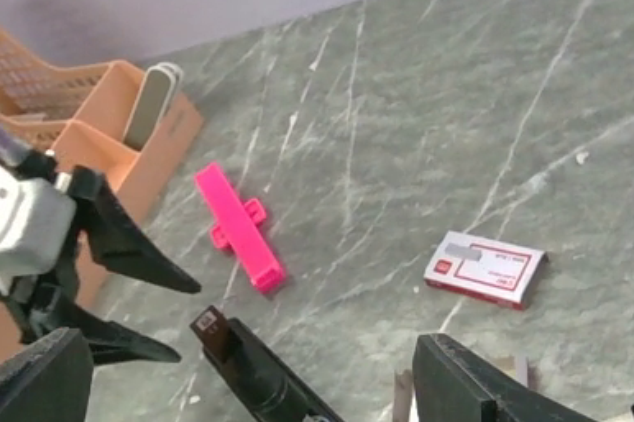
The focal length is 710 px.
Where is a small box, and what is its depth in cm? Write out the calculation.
Position in the image: (482, 268)
Opposite edges: (434, 254), (531, 280)
Span in the image = √((531 − 434)² + (280 − 254)²) = 100 px
True span ≈ 6.6 cm
Distance from the camera = focal length × true span ÷ span in the image = 710 × 6.6 ÷ 100 = 46.9 cm
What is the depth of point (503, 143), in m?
0.516
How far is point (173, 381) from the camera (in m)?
0.539
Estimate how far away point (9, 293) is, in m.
0.383
